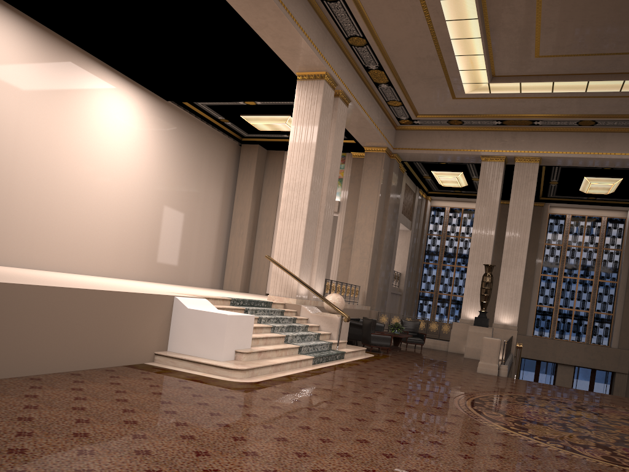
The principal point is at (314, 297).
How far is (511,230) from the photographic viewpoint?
667 inches

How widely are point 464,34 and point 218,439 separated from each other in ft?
35.9

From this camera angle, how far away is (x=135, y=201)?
15.3 metres

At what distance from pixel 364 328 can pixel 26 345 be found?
912cm

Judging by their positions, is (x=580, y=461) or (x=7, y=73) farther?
(x=7, y=73)

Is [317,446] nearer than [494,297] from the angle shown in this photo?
Yes

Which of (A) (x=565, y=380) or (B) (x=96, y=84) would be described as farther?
(A) (x=565, y=380)

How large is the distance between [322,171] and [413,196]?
10.5 m

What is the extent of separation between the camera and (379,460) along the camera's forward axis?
436cm

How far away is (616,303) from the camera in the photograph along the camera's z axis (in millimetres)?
22023

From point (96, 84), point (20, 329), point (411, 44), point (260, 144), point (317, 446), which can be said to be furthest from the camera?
point (260, 144)

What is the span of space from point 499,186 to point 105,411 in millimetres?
15277

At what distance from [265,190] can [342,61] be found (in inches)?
304

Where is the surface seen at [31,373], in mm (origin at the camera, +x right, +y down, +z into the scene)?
(-3020, 807, 5766)

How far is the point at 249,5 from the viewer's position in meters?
9.94

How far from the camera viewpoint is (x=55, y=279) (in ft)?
26.6

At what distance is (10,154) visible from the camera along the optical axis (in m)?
11.6

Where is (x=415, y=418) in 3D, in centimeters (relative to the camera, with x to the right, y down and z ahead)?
(115, 137, 617)

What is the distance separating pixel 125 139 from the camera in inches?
576

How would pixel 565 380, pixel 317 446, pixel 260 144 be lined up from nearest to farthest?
pixel 317 446
pixel 260 144
pixel 565 380

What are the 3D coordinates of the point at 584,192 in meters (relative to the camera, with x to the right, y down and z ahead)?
(10.06, -3.95, 20.16)

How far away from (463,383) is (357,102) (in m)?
8.24

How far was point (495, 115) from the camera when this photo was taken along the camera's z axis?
640 inches
